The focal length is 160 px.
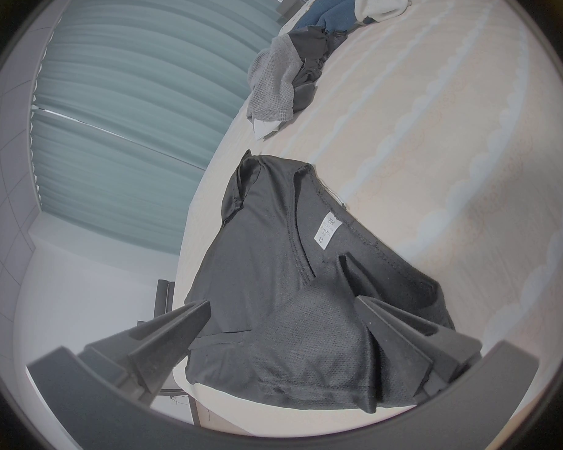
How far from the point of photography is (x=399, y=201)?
0.10 meters

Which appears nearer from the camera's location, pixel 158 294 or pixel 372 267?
pixel 372 267

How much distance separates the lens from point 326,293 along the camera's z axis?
11.8 centimetres

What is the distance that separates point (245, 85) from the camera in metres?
1.05

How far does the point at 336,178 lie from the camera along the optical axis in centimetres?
15.8

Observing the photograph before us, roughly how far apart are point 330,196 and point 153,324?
0.537 feet

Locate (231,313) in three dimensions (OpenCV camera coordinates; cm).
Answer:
(-8.2, 14.7, 23.7)

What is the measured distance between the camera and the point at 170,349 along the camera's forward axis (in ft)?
0.16

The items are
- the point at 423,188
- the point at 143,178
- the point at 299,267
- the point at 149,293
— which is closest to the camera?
the point at 423,188

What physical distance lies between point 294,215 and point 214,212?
0.40 meters

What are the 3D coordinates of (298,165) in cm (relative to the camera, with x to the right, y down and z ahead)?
(2.2, -7.6, 19.4)

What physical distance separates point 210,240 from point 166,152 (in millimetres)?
1444

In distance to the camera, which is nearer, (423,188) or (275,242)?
(423,188)

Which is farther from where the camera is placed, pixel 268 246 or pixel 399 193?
pixel 268 246

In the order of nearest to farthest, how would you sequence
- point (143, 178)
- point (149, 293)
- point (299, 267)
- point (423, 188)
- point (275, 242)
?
point (423, 188), point (299, 267), point (275, 242), point (143, 178), point (149, 293)

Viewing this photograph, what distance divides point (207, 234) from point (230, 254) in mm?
255

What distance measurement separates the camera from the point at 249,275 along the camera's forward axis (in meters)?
0.23

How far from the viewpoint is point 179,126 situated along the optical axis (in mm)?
1134

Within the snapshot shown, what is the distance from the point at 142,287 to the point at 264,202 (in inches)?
99.66

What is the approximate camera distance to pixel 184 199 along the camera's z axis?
1.70 meters

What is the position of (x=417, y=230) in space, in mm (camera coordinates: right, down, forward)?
(93, 4, 89)

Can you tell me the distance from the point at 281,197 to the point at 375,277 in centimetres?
15.0

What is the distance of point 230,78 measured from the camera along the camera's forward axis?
974 millimetres
